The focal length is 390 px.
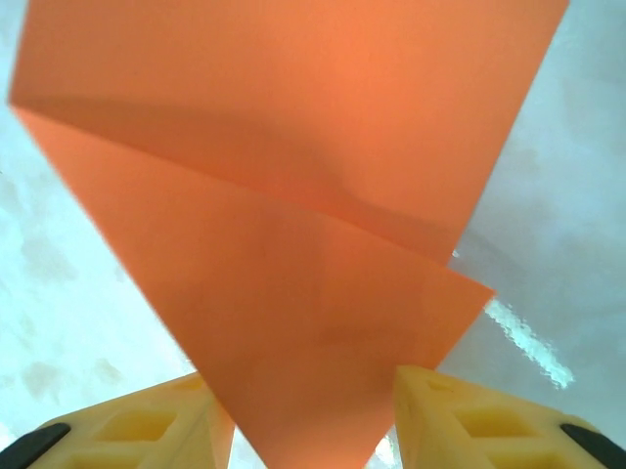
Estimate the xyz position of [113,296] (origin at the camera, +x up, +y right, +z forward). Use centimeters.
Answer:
(-1.9, -6.5, 12.4)

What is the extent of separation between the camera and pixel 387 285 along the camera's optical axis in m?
0.087

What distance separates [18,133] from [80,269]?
1.89 inches

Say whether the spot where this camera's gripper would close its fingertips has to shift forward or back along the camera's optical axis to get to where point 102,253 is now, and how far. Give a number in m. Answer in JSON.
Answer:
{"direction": "forward", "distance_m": 0.029}

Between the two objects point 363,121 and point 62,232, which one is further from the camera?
point 62,232

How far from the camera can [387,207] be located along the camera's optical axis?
98 millimetres

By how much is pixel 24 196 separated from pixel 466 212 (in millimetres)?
137

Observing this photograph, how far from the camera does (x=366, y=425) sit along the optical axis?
0.100 meters

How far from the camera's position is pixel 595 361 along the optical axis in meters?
0.097

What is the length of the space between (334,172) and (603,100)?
0.214 ft

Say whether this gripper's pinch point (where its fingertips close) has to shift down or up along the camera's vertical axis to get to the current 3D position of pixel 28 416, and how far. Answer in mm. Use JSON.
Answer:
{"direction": "down", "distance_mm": 29}

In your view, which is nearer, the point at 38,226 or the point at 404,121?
the point at 404,121

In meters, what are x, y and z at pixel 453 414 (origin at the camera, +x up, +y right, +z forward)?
(-0.031, 0.025, 0.067)

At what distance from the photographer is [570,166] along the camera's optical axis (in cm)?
9.2

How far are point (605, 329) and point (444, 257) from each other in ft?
0.141

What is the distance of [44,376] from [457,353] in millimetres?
138

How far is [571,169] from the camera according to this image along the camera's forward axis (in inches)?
3.64

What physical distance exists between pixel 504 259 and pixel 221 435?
0.262ft

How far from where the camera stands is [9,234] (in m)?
0.129

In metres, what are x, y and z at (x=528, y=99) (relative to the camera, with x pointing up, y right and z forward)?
(0.034, 0.052, 0.093)

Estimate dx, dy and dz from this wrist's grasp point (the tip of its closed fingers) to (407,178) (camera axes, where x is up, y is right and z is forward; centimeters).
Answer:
(5.1, 2.3, 0.4)

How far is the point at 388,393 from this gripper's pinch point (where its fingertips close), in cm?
2.0

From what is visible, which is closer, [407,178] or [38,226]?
[407,178]

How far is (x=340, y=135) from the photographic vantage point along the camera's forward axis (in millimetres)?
92

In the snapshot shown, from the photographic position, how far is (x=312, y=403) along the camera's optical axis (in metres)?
0.094
